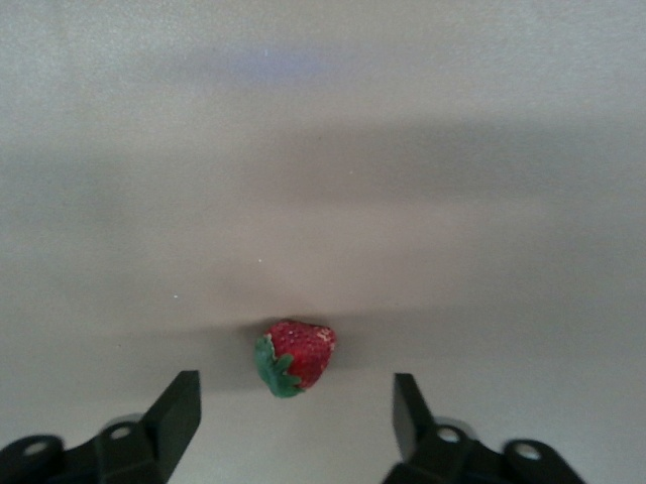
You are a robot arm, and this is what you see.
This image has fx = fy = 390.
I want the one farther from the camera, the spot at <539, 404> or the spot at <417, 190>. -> The spot at <539, 404> is further away.
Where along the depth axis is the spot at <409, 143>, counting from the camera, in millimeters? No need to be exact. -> Somewhere near 158 millimeters.
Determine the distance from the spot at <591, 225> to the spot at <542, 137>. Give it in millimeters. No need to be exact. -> approx 48 millimeters
